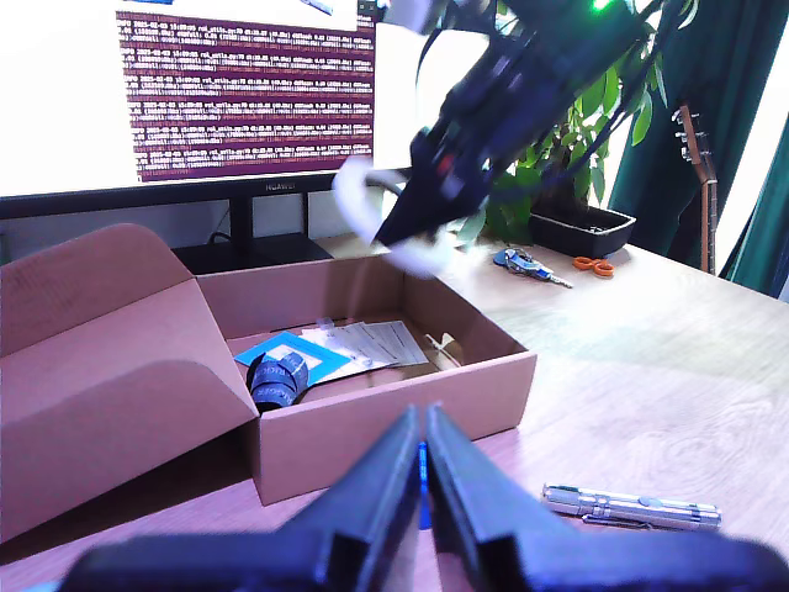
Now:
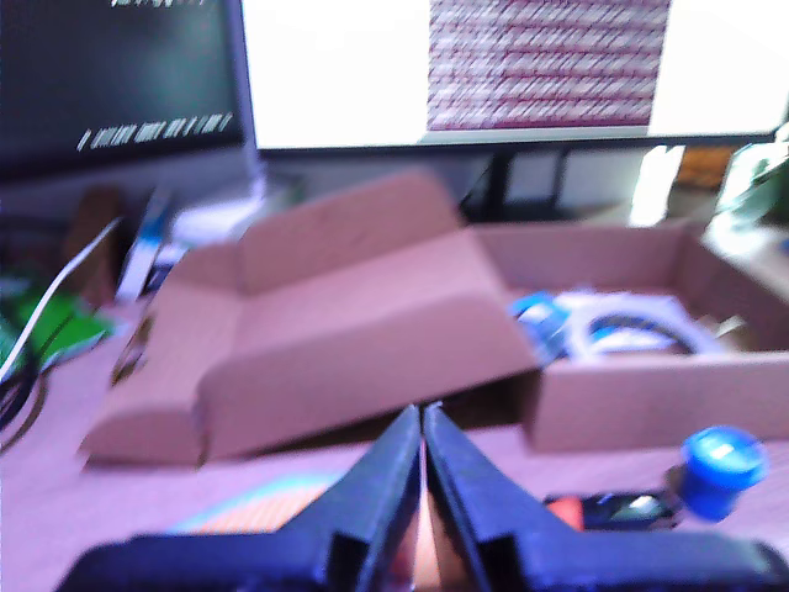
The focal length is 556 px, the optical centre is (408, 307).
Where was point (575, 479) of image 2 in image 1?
hidden
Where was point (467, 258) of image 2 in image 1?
[192, 311]
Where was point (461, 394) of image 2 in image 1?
[195, 453]
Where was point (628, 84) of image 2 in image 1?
[345, 126]
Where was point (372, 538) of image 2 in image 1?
on the gripper
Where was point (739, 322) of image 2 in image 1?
[449, 339]
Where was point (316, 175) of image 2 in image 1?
[22, 231]
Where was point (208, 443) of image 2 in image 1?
out of view
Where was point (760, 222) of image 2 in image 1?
[478, 240]
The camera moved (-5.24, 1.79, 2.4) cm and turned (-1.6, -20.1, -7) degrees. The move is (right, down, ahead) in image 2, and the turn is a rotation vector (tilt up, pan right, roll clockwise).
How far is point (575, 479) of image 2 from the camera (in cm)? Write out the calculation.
In image 1: hidden, so can't triangulate
Depth ~ 32.6 cm
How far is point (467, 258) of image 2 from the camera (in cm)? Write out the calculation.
In image 1: (192, 311)
Lens distortion: small
Without the rotation = (192, 311) rotated by (1.6, 20.1, 7) degrees = (398, 283)
Shift in x = 398 - 467 = -69 px
Pixels from centre = 398 - 408 = -10 px
Depth = (focal length * move right - pixels from centre * move ahead) / shift = (556 * (-5.24) - (-10) * 2.4) / (-69) = (-2913.44 - (-24)) / (-69) = -2889.44 / (-69) = 41.9 cm
